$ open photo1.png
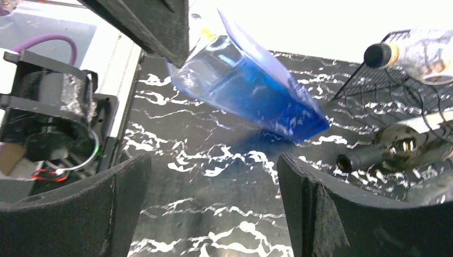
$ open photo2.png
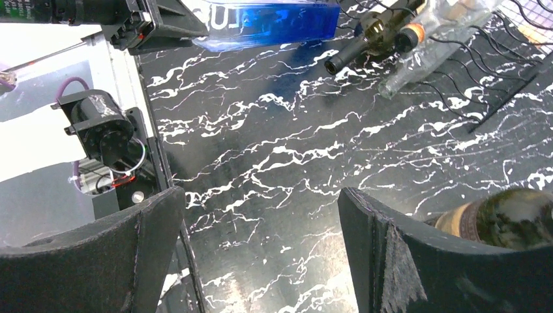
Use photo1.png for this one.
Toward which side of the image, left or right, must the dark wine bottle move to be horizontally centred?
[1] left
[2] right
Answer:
[1] left
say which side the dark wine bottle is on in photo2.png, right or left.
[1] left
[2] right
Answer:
[2] right
